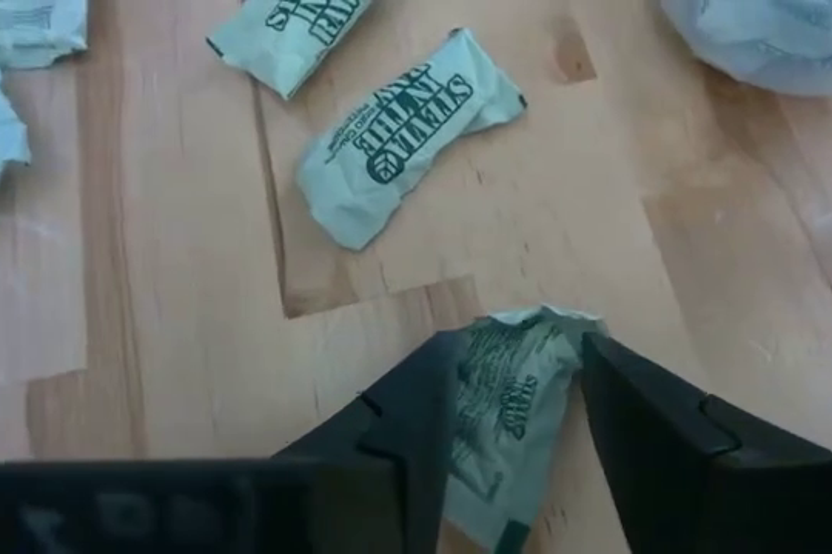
how far left or right do the fingers have to go to be in line with the pale green paper sachet seen at <39, 25>
(Unit: centimetres)
left: 12.3

if the hand moves 8 centimeters straight ahead, does it still fall short of the pale green paper sachet seen at <39, 25>
No.

